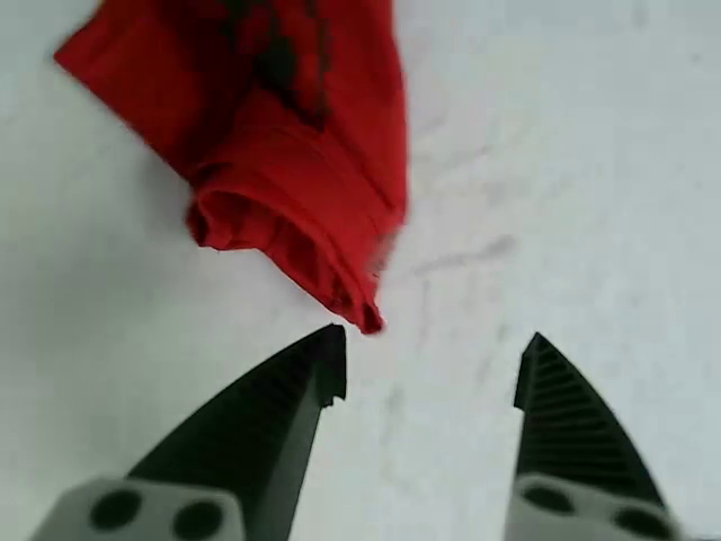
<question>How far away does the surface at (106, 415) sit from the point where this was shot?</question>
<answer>23.0 centimeters</answer>
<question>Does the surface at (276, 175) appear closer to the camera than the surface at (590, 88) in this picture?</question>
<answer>yes</answer>
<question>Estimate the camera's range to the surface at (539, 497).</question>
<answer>7.5 centimeters</answer>
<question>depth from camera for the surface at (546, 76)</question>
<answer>24.4 centimeters</answer>
